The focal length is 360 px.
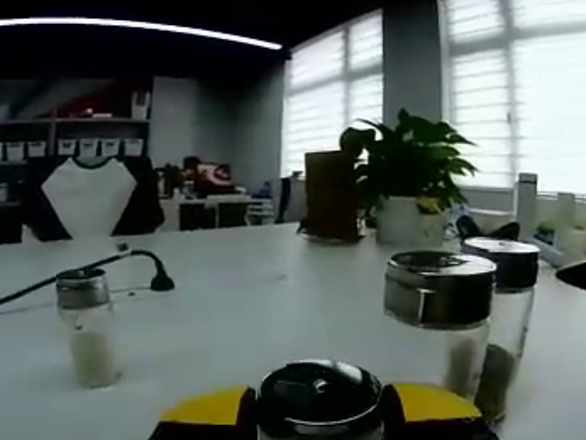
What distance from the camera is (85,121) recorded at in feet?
13.417

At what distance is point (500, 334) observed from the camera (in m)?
0.181

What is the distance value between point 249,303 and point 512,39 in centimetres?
257.5

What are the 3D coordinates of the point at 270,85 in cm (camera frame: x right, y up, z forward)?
(-32.4, 178.8, 452.6)

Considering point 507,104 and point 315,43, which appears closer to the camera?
point 507,104

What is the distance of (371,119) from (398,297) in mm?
3251

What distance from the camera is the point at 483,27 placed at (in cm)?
211.1

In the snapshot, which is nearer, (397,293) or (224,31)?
(397,293)

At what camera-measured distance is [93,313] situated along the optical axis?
233 millimetres

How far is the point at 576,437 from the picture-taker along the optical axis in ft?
0.475

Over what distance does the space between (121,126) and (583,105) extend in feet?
16.453

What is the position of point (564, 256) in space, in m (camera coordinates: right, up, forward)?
(0.596, -0.077, 0.620)

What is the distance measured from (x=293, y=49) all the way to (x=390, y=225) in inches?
151.38

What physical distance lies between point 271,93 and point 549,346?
4620mm

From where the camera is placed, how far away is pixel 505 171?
2111 mm

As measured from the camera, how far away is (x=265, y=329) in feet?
1.226

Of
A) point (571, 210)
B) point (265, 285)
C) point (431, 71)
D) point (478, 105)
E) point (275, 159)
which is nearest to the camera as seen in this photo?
point (265, 285)

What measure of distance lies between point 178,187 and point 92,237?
210.2cm

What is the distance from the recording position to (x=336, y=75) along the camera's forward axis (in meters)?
3.554

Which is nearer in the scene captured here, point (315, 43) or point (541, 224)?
point (541, 224)

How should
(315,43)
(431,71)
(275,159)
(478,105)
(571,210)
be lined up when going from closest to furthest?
(571,210), (478,105), (431,71), (315,43), (275,159)

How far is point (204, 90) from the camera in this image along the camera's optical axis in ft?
16.421

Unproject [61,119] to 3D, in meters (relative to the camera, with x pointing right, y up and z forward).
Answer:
(-3.090, 1.342, 3.896)
